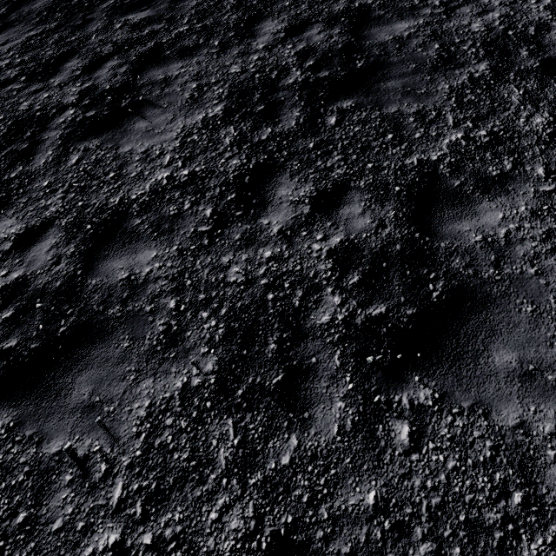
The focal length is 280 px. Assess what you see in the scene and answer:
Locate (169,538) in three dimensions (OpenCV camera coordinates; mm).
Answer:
(-891, 2142, 2289)

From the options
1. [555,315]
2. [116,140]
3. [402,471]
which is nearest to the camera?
[402,471]

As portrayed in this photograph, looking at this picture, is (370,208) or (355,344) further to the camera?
(370,208)

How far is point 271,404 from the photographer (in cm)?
263

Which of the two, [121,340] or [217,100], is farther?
[217,100]

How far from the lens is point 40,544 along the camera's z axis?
7.78 feet

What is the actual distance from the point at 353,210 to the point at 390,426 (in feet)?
7.79

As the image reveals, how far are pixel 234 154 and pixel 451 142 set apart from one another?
9.90 ft

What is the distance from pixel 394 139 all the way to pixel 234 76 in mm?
3092

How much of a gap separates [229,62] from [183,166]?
2543 mm

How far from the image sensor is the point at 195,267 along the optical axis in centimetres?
337

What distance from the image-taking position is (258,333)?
294 centimetres

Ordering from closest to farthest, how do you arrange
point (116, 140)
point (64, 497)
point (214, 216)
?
point (64, 497)
point (214, 216)
point (116, 140)

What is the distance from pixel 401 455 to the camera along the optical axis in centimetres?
235

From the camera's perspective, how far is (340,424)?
2.50 m

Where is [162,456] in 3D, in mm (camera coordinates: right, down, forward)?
(-1055, 1636, 2547)

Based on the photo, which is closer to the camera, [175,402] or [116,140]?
[175,402]

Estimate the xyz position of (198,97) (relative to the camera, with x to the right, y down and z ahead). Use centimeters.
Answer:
(-137, -311, 479)

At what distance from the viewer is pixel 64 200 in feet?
13.6

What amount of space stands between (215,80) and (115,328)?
453cm

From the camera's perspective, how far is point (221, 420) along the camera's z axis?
262 centimetres

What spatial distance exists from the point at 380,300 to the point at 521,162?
2667 millimetres

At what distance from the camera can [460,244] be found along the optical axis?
3.12 m
